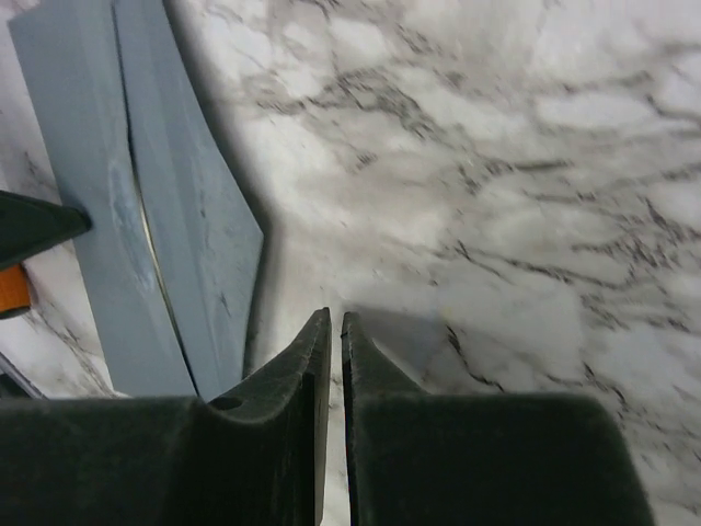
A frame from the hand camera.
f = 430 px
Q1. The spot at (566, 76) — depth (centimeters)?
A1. Estimated at 10.2 cm.

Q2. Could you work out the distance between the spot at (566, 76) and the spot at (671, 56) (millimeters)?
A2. Close to 20 mm.

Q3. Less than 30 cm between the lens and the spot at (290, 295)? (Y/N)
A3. Y

